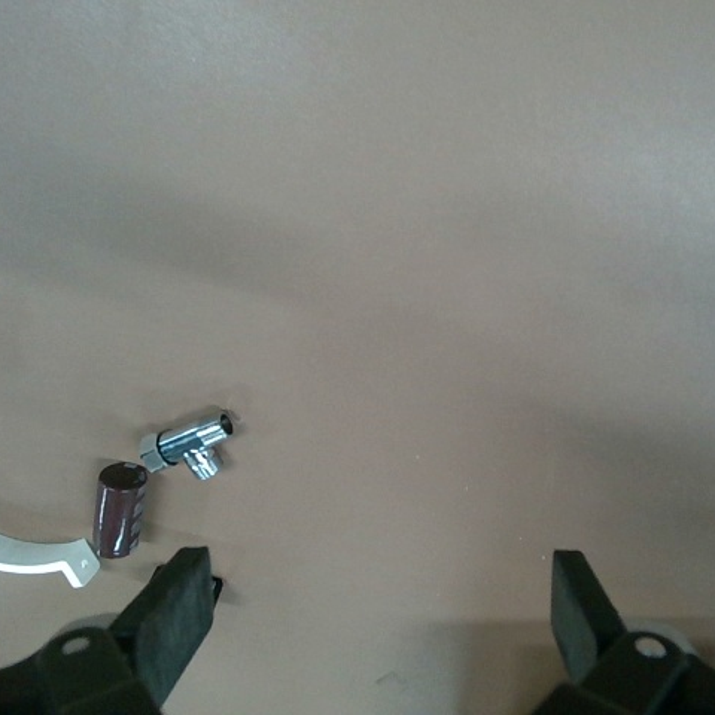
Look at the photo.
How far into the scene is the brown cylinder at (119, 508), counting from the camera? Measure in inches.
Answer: ~14.9in
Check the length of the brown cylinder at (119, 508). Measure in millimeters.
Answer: ~68mm
